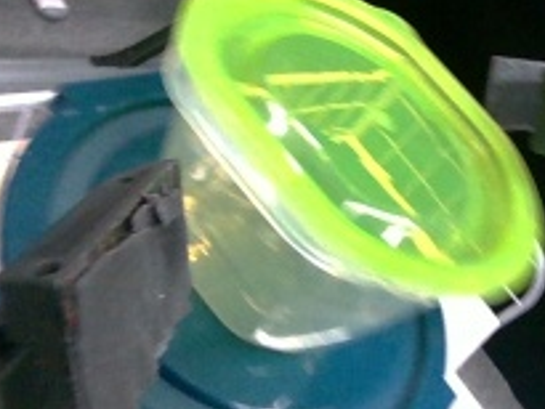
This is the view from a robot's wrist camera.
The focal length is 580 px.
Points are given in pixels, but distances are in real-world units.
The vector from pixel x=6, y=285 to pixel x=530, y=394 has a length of 1.54 m.
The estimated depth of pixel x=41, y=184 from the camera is 0.16 m.
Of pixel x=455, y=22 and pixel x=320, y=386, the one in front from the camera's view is pixel x=320, y=386.
